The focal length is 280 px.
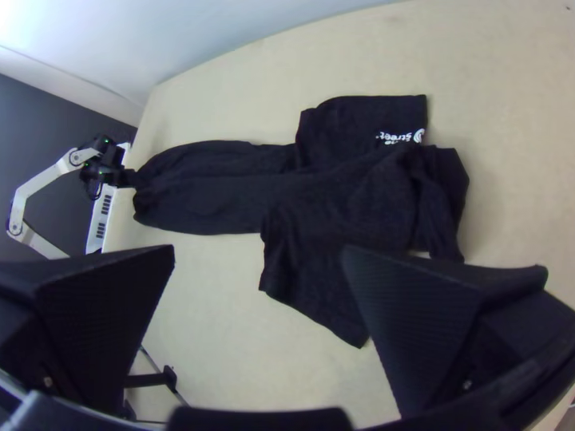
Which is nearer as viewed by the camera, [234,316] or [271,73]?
[234,316]

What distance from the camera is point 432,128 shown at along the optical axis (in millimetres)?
260

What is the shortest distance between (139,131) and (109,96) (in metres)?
0.537

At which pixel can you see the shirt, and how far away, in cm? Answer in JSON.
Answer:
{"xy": [348, 199], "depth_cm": 26.9}

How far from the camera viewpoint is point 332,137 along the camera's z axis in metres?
0.326

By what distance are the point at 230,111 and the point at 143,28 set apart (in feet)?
1.312

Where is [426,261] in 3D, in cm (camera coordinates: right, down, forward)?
(3.9, 1.4, 6.9)

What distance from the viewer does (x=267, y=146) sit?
393 mm

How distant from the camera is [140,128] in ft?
2.783

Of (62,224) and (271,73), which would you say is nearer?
(271,73)

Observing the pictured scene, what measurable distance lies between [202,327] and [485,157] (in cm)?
47.3

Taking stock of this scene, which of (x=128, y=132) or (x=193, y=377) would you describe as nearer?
(x=193, y=377)

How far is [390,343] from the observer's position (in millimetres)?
79

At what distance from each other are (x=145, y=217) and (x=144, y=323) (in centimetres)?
62.5

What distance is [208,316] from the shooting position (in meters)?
0.426

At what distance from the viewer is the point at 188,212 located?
0.495 meters

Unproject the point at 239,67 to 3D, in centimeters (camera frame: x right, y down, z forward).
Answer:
(-9.8, -31.2, 51.3)

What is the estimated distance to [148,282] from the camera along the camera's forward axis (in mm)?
79
